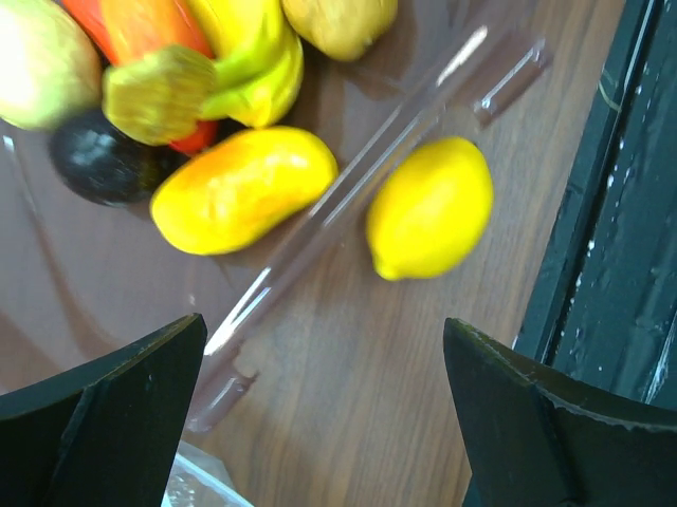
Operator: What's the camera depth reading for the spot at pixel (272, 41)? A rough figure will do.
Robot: 22 centimeters
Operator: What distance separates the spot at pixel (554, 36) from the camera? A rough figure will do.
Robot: 26 centimeters
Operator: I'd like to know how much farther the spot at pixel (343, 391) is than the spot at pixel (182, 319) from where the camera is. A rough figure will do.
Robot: 15 centimeters
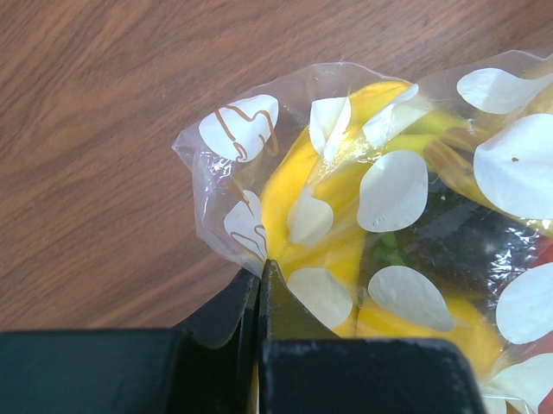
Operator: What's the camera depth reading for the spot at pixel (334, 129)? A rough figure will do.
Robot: 15 centimeters
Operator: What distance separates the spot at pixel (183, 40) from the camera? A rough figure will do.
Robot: 19 centimeters
